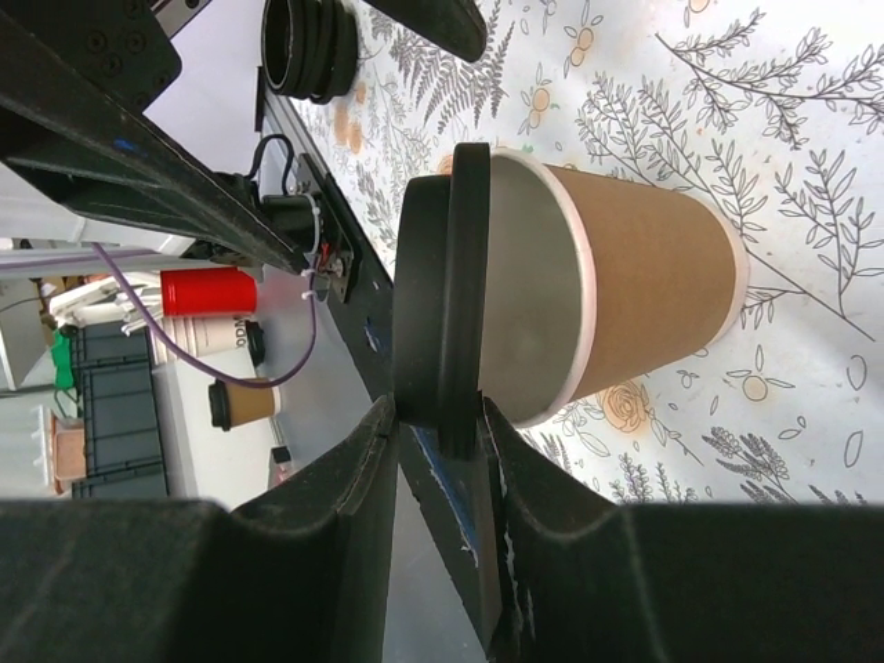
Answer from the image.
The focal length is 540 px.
Laterally, the cup @ [618, 276] lies away from the gripper tips by 48 mm right.
